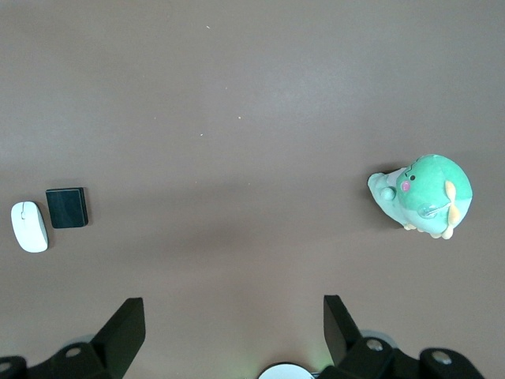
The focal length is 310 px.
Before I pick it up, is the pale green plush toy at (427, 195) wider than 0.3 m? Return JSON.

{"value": false}

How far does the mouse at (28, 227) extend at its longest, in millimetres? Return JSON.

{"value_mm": 111}

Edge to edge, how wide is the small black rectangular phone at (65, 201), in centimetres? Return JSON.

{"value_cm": 7.8}

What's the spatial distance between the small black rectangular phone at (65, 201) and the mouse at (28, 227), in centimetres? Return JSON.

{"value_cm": 9.6}

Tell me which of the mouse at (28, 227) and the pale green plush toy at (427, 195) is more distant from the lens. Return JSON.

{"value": "mouse"}

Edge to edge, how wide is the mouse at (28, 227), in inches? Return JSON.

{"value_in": 2.3}

